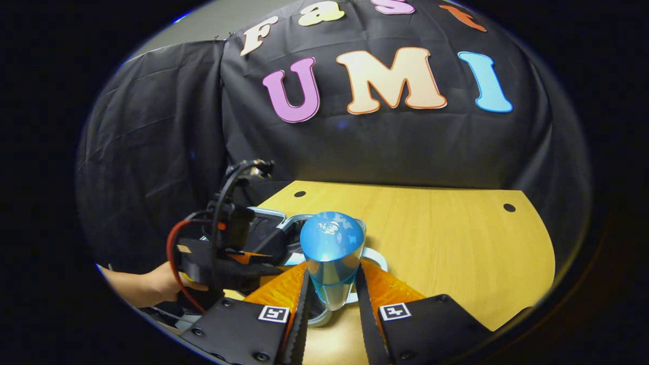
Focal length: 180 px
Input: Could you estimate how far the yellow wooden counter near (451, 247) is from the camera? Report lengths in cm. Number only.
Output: 32.8
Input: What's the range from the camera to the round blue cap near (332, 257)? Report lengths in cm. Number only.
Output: 8.0
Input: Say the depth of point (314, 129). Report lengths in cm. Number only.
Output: 71.2
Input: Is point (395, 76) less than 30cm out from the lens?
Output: no
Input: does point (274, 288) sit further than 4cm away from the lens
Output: yes
